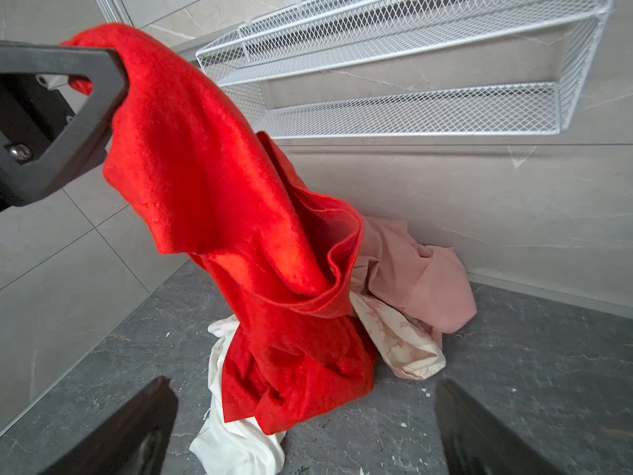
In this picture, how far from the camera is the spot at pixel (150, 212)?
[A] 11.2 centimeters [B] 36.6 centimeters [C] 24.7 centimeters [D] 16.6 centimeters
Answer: [A] 11.2 centimeters
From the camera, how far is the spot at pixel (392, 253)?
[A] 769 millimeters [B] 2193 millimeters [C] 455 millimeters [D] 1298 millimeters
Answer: [C] 455 millimeters
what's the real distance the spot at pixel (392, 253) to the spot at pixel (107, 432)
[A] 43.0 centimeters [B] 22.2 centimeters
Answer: [A] 43.0 centimeters
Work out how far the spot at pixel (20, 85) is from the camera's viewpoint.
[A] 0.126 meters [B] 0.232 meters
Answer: [A] 0.126 meters
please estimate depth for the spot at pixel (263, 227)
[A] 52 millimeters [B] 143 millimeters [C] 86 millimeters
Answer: [B] 143 millimeters
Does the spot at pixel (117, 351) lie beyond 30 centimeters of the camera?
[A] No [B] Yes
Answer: [B] Yes
